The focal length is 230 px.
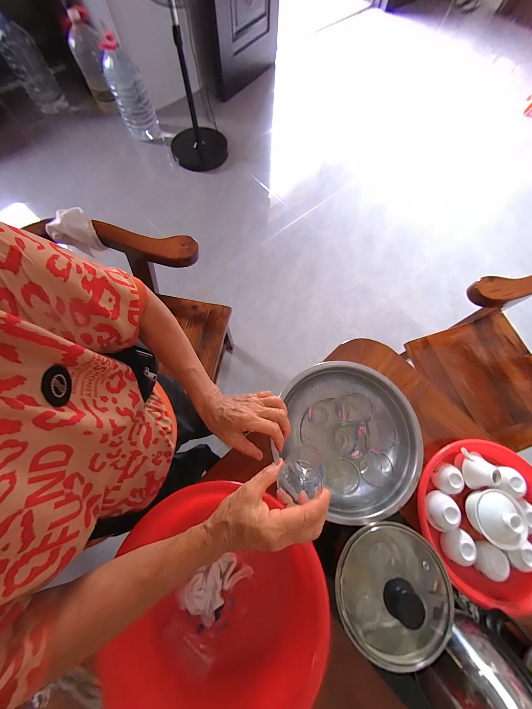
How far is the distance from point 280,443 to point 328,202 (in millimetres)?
1858

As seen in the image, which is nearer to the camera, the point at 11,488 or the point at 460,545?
the point at 11,488

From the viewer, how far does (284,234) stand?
61.40 inches

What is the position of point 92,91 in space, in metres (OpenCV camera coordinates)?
(-1.323, -2.008, 1.738)

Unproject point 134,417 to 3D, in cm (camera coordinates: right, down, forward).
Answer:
(-17.6, 8.3, 31.3)

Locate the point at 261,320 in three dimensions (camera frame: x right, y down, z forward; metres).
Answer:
(-0.029, -0.200, 1.343)

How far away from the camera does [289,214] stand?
1.627m

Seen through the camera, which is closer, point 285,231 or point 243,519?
point 243,519

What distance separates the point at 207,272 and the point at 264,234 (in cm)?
47.4

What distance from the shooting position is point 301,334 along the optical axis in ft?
4.365

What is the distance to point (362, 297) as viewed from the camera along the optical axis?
146.3 centimetres

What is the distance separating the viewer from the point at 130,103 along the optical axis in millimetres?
1535

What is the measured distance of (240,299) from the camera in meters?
1.377

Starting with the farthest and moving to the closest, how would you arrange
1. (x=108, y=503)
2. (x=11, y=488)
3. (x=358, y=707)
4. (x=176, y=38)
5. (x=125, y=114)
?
(x=125, y=114) → (x=176, y=38) → (x=358, y=707) → (x=108, y=503) → (x=11, y=488)

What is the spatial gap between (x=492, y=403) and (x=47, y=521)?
1198mm

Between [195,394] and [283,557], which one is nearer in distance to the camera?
[195,394]

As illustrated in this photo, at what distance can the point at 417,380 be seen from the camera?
512mm

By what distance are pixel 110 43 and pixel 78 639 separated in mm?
2449

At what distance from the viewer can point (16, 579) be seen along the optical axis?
7.47 inches

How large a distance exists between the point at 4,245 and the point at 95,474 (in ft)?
0.805

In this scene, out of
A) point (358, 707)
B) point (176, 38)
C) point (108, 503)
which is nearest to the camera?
point (108, 503)

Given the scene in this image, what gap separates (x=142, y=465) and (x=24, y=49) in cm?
279.3

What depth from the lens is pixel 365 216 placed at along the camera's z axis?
5.283 ft
